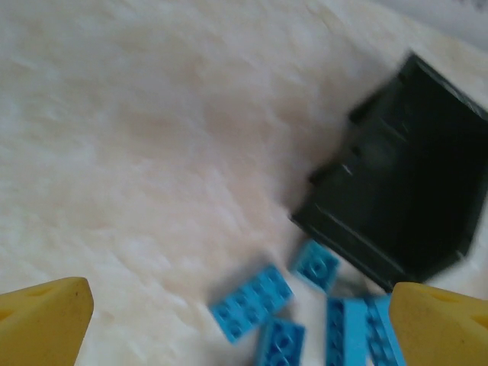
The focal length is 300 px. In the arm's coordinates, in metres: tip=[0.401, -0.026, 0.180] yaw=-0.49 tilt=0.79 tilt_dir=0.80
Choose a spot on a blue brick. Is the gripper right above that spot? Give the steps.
Blue brick: pixel (245, 309)
Spot straight below the gripper: (186, 284)
Offset right in the image ≈ 0.045 m
Offset up in the image ≈ -0.018 m
Image right, in the arm's axes = (cos(yaw), sin(yaw)) = (cos(-0.49), sin(-0.49)) = (0.882, -0.471)
Image up, in the arm's axes = (-sin(yaw), cos(yaw)) = (0.471, 0.882)
Move = offset right * image right + offset up * image up = 0.045 * (0.882, -0.471) + (-0.018) * (0.471, 0.882) = (0.031, -0.037) m
New position = tip + move = (0.401, -0.026) + (0.031, -0.037) = (0.432, -0.063) m
Length of the move = sqrt(0.031^2 + (-0.037)^2) = 0.048 m
Lined up (within 0.02 m)? 0.048 >= 0.02, so no
